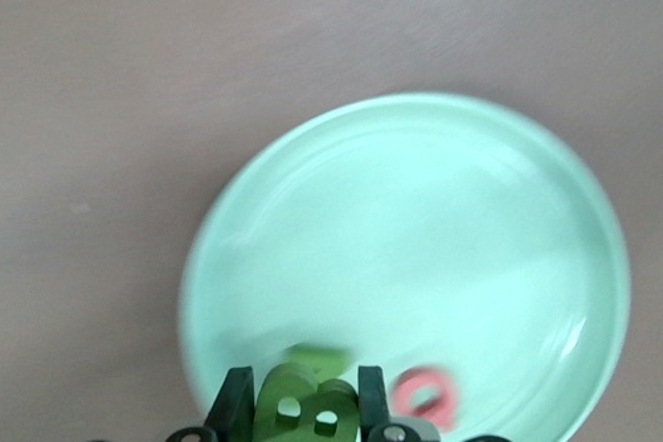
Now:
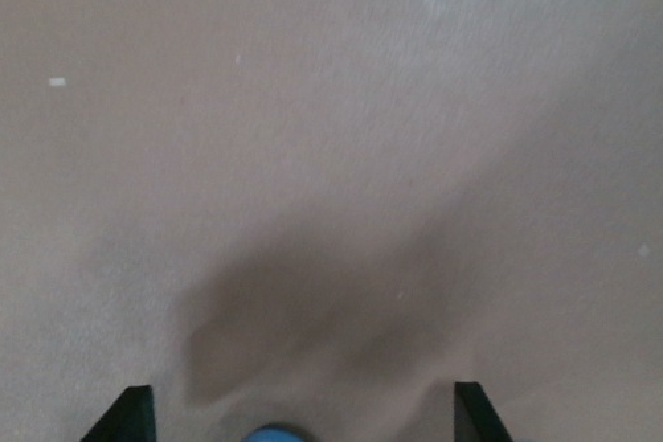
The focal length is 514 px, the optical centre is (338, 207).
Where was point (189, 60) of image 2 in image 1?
out of view
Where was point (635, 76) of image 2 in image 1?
[0, 422]
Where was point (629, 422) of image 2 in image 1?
out of view
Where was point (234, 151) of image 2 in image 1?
out of view
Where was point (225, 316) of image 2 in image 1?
out of view
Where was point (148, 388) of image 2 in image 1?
on the gripper
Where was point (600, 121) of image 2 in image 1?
out of view
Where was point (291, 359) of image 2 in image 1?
out of view
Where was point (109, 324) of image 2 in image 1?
out of view
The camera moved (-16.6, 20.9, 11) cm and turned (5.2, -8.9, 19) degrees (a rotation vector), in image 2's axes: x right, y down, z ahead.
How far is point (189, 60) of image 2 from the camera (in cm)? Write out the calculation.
In image 1: out of view, so can't triangulate
Estimated depth ≈ 15.2 cm
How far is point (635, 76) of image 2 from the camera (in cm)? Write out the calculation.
In image 1: (0, 422)
Lens distortion: small
Corrected for the turn = (0, 422) rotated by (-5.2, 8.9, -19) degrees = (180, 545)
Shift in y = 545 - 76 = 469 px
Pixels from centre = 545 - 207 = 338 px
Depth = (focal length * move down - pixels from centre * move ahead) / shift = (514 * 20.9 - 338 * 11) / 469 = (10742.6 - 3718) / 469 = 7024.6 / 469 = 15.0 cm
